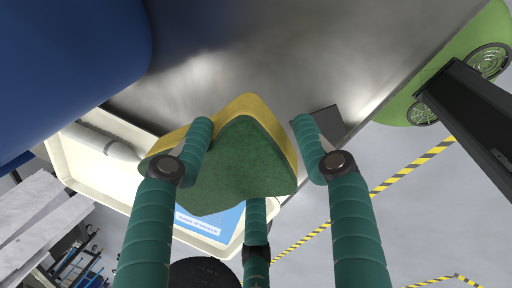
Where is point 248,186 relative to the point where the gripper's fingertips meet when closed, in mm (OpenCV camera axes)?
(-4, 19, 3)

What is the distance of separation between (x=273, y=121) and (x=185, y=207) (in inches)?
3.86

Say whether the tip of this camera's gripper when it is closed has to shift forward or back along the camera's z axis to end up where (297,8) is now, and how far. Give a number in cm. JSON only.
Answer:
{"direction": "forward", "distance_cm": 9.7}

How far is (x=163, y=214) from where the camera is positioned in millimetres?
68

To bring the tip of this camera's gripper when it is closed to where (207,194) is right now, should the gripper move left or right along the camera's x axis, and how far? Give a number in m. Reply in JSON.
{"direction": "left", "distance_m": 0.033}

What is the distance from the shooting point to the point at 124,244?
61 mm

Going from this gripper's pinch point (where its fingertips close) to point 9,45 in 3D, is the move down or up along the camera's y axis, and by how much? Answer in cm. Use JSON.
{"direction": "up", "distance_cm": 7.7}

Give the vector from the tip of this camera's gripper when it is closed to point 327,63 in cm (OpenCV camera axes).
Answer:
(8.8, -10.6, 12.2)

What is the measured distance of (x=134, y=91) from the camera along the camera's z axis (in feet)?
1.162

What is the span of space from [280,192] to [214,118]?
6.4cm

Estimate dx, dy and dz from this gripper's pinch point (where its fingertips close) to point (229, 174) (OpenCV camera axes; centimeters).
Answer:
(-1.5, 1.1, 0.0)

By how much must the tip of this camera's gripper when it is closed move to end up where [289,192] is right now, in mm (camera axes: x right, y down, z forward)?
(22, 22, 1)

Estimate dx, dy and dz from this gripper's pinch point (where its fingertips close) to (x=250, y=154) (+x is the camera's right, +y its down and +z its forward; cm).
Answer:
(-0.2, -0.2, -1.4)

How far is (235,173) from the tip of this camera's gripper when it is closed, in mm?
15

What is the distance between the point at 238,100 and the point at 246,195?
0.062m

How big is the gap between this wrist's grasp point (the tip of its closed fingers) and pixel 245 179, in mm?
15

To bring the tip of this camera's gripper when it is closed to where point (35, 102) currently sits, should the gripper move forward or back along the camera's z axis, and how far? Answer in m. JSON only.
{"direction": "forward", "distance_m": 0.040}

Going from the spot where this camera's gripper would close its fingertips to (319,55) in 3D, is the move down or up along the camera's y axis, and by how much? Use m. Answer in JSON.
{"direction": "up", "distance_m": 0.114}

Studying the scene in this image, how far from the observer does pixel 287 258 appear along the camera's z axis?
7.925 feet

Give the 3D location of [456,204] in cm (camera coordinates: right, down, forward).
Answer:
(134.1, 40.5, 138.7)
